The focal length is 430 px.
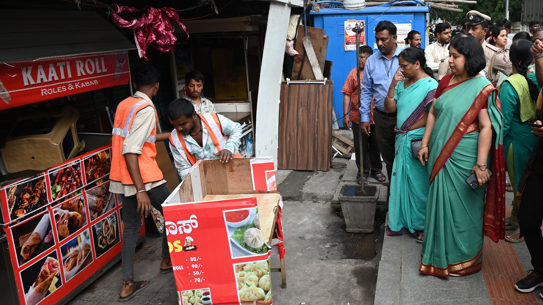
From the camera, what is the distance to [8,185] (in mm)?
2957

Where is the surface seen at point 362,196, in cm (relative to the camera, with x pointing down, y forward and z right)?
(46, 446, 95)

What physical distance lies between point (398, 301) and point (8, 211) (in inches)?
109

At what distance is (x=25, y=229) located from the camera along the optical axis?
121 inches

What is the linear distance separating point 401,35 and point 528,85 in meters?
4.46

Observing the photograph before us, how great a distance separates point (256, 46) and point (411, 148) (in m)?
3.79

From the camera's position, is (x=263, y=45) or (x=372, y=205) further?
(x=263, y=45)

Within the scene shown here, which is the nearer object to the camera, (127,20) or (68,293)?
(68,293)

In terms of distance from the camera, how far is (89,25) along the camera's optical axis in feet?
12.7

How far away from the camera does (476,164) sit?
298 cm

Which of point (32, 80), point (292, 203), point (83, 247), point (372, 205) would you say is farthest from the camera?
point (292, 203)

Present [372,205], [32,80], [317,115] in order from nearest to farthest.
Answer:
[32,80] → [372,205] → [317,115]

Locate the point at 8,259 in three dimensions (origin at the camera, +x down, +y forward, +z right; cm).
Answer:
(74, 296, -181)

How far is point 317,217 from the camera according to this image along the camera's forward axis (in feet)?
16.9

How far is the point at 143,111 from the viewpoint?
334 cm

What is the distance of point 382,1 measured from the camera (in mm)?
8602

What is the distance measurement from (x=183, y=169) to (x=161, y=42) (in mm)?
1591

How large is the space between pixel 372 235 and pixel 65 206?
3.00 metres

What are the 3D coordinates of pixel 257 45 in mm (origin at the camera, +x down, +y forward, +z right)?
(-1713, 6871, -230)

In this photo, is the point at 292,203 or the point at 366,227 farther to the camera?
the point at 292,203

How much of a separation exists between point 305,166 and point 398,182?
284cm

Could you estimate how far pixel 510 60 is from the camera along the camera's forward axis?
3736 millimetres

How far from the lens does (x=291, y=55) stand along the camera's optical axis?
705cm
